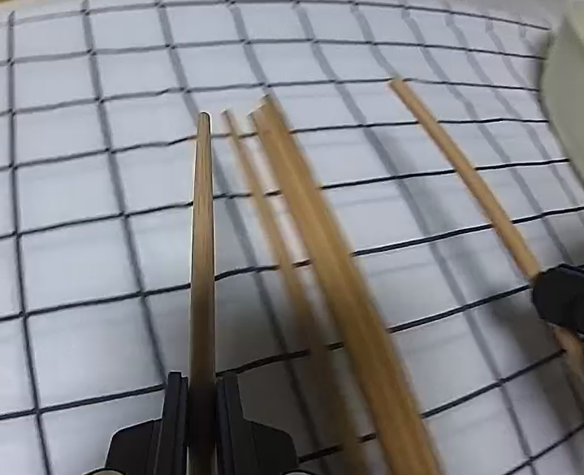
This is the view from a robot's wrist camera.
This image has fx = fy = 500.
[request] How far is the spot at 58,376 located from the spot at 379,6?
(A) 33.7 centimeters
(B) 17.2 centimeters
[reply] (A) 33.7 centimeters
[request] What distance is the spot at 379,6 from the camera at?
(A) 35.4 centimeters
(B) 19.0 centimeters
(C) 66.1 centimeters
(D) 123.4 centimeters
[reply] (A) 35.4 centimeters
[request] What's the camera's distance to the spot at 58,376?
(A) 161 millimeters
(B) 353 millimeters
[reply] (A) 161 millimeters
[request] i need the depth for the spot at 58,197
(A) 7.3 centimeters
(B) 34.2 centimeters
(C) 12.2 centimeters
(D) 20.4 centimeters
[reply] (D) 20.4 centimeters
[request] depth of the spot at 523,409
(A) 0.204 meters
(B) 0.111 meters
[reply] (A) 0.204 meters
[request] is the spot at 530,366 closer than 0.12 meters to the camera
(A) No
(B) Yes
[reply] (A) No
